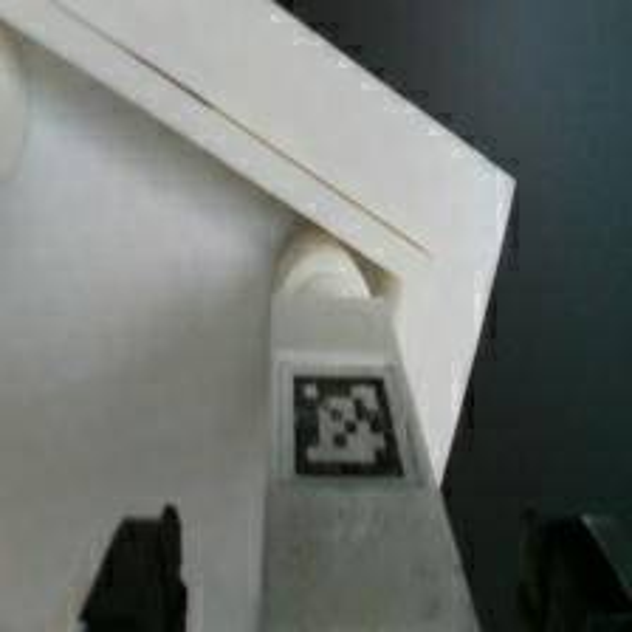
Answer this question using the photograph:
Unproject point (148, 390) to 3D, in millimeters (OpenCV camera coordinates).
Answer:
(-60, 16, 156)

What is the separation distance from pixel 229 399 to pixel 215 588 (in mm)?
43

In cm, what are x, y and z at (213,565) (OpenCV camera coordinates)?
(-4.0, 5.4, 16.8)

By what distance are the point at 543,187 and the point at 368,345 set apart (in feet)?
0.317

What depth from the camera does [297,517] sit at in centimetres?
6.6

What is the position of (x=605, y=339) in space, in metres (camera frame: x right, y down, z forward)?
(0.113, 0.006, 0.178)

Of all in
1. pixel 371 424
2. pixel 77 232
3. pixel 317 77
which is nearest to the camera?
pixel 371 424

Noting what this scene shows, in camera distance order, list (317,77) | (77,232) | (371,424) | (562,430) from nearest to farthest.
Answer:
(371,424) < (317,77) < (77,232) < (562,430)

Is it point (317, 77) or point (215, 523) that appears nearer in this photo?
point (317, 77)

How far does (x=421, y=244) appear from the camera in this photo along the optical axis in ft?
0.439

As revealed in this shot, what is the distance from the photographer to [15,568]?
159mm

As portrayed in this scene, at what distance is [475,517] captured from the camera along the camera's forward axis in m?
0.182

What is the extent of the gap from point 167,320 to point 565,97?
149 mm

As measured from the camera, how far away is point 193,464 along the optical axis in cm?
16.1

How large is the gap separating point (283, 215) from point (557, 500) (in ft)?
0.430

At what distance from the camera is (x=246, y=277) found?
15.5cm

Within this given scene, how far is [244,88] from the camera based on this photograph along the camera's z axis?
0.122 m

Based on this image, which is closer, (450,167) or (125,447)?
(450,167)

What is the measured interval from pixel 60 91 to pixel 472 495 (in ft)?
0.552

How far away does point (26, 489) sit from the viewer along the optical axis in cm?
15.6

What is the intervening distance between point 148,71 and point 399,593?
0.098m

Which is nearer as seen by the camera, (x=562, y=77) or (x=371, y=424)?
(x=371, y=424)

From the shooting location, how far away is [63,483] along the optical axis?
0.515 ft
